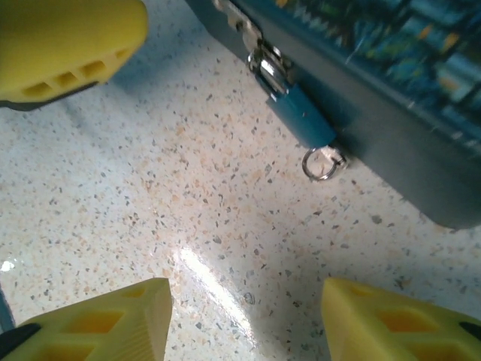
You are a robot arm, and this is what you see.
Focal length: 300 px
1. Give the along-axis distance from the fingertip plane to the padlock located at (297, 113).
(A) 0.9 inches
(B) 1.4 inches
B
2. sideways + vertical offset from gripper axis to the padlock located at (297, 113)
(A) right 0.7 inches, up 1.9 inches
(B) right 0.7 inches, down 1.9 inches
A
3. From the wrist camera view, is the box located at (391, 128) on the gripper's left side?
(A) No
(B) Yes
A
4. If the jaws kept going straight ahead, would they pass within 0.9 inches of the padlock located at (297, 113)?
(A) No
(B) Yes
A
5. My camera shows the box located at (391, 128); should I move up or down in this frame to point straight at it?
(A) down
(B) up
B
